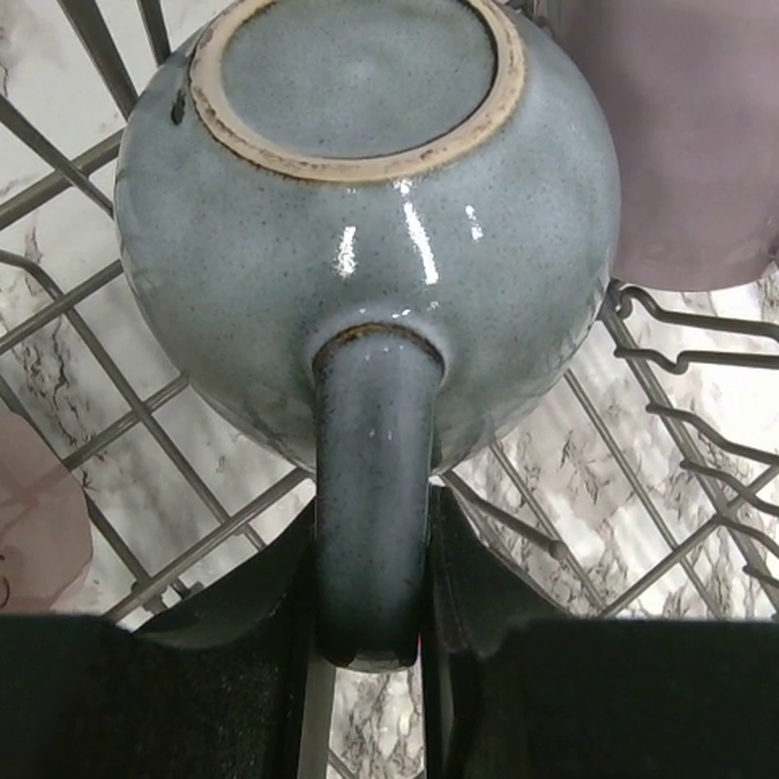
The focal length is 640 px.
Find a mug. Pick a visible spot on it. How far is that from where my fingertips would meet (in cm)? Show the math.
Where the fingertips would meet: at (375, 477), depth ≈ 14.9 cm
Mug: at (370, 187), depth ≈ 9.2 cm
Forward = object depth - fingertip depth = 9.2 - 14.9 = -5.7 cm
Right of the fingertips ≈ 0.2 cm
Down from the fingertips ≈ -4.9 cm
Distance = √(forward² + right² + down²) = √((-5.7)² + 0.2² + (-4.9)²) = 7.5 cm
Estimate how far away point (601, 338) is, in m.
0.276
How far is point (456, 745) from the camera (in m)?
0.068
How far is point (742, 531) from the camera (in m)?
0.306
